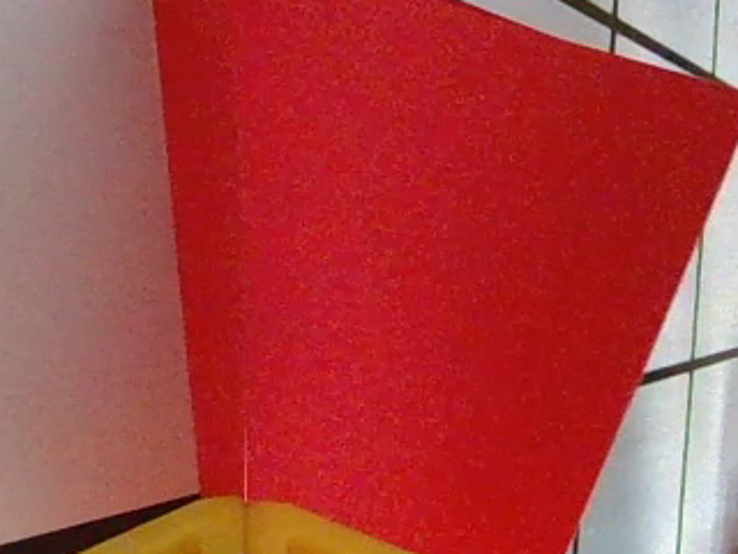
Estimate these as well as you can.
Out of the surface at column 31, row 21 and the surface at column 270, row 379, closest to the camera is the surface at column 31, row 21.
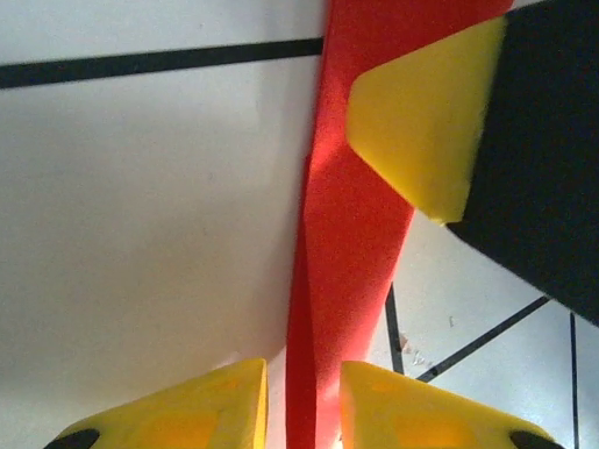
Out of the surface at column 486, row 265 and the surface at column 189, row 357, closest to the camera is the surface at column 189, row 357.
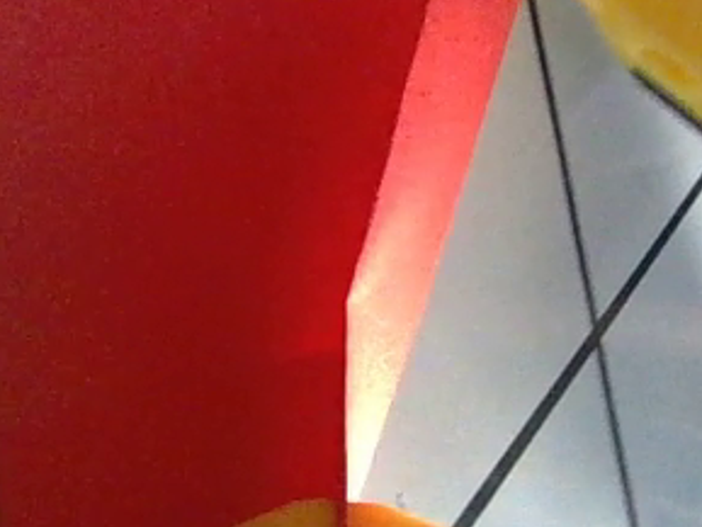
Out of the surface at column 265, row 443 and the surface at column 414, row 336, closest to the camera is the surface at column 265, row 443.
